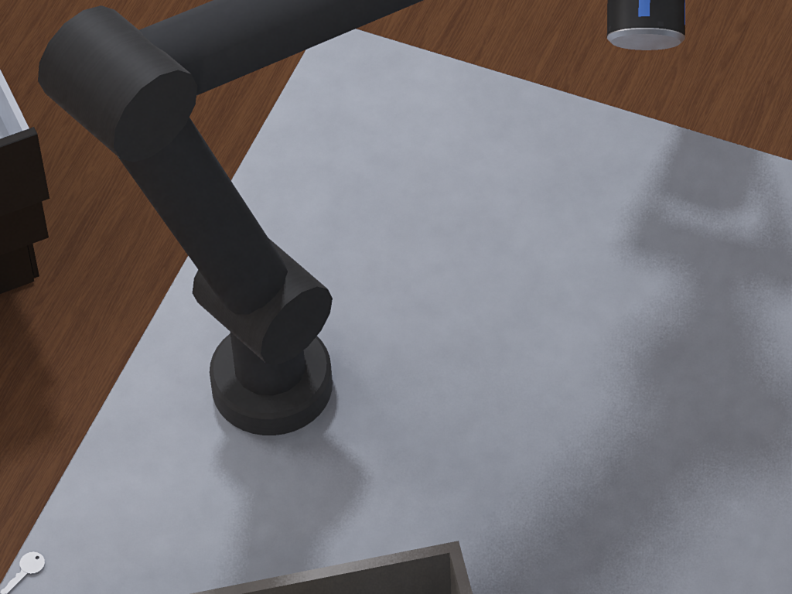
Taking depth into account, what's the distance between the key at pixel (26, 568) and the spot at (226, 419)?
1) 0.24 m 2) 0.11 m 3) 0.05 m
1
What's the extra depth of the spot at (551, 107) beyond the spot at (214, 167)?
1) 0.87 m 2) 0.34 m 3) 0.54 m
3
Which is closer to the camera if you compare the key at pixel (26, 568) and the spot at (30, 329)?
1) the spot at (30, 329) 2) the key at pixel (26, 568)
2
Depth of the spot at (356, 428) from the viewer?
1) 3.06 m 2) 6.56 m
1
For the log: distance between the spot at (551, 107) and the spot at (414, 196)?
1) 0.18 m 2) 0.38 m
1
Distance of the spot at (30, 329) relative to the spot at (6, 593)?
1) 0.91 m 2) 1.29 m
2
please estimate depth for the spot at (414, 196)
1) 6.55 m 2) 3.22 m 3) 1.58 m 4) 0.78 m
2
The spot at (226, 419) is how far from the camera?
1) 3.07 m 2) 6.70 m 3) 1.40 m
1
